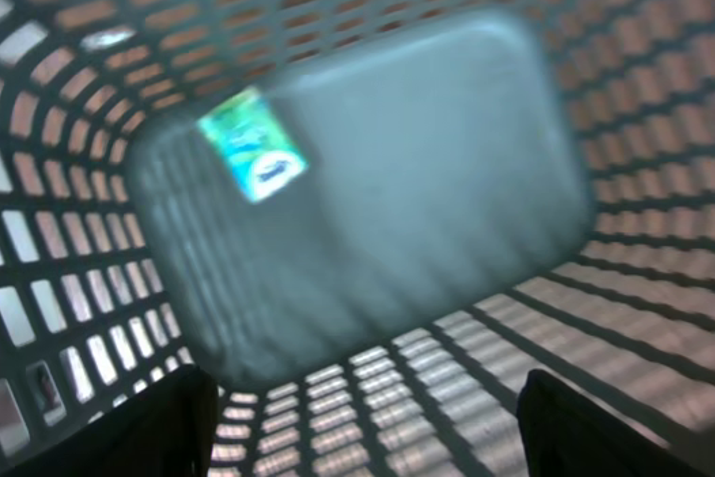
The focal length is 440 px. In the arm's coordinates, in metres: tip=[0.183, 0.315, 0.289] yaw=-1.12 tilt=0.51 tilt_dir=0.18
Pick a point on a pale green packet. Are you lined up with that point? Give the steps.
Pale green packet: at (241, 128)
Going straight down, the gripper lands at: (313, 284)
Offset right in the image ≈ -0.055 m
Offset up in the image ≈ 0.118 m
Image right, in the arm's axes = (cos(yaw), sin(yaw)) = (cos(-1.12), sin(-1.12)) = (0.436, -0.900)
Image up, in the arm's axes = (-sin(yaw), cos(yaw)) = (0.900, 0.436)
Move = offset right * image right + offset up * image up = -0.055 * (0.436, -0.900) + 0.118 * (0.900, 0.436) = (0.082, 0.101) m
Goal = tip + move = (0.183, 0.315) + (0.082, 0.101) = (0.265, 0.416) m
Length of the move = sqrt(0.082^2 + 0.101^2) = 0.130 m
Lined up (within 0.02 m)? 0.130 >= 0.02, so no
